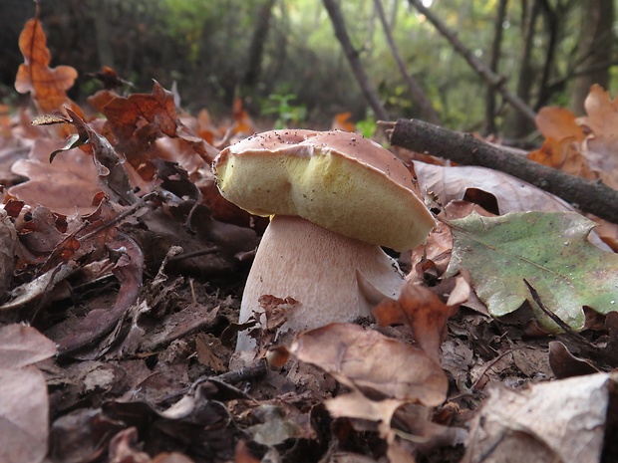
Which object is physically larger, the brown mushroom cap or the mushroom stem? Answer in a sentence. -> It'd be the brown mushroom cap.
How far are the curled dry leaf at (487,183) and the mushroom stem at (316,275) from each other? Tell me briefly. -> About 14.3cm apart.
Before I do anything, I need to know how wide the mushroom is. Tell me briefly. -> Close to 8.4cm.
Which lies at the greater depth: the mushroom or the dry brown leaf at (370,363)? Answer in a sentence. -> The mushroom lies farther out.
